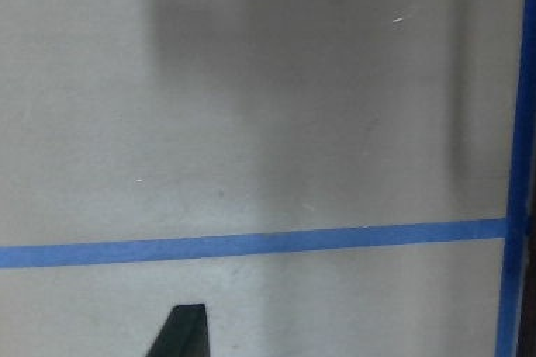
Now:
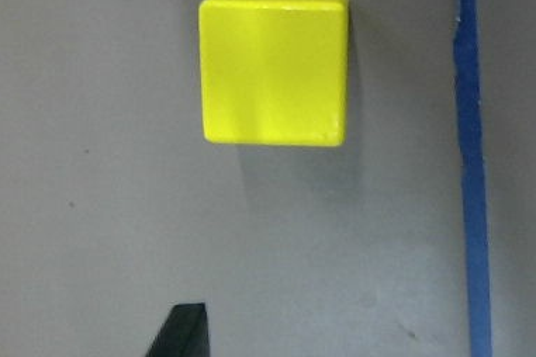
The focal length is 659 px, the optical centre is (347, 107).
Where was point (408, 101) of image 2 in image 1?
out of view
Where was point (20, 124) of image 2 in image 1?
out of view
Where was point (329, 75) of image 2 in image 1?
out of view
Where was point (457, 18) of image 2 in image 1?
out of view
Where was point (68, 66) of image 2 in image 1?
out of view
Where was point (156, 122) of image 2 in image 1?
out of view
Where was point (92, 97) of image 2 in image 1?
out of view
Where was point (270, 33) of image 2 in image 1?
out of view
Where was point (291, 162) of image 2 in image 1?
out of view
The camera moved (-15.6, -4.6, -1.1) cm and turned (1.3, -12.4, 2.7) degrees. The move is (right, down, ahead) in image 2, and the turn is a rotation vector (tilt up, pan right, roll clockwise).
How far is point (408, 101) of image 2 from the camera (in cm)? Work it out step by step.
Same point in image 1: out of view, so can't triangulate
Depth by eye: about 27.9 cm
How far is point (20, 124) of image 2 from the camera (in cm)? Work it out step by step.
Same point in image 1: out of view, so can't triangulate
Depth by eye: about 28.5 cm
